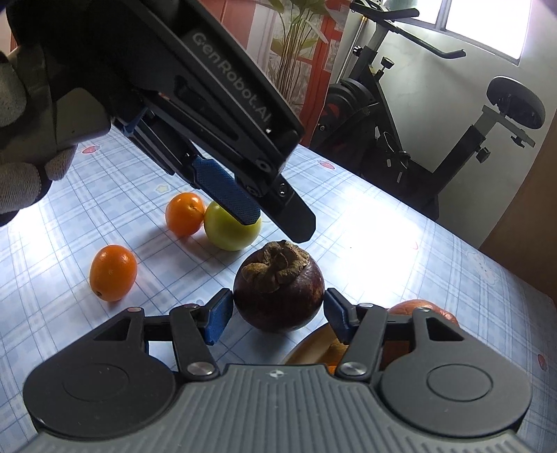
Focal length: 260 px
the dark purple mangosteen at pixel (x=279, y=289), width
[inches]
1.9
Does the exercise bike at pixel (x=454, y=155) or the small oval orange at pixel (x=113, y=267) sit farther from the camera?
exercise bike
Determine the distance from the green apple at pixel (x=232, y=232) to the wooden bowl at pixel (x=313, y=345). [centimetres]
10.2
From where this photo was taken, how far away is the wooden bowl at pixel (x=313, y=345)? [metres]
0.134
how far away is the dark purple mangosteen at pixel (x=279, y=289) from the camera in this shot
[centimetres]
11.8
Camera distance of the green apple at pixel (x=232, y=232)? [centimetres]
19.4
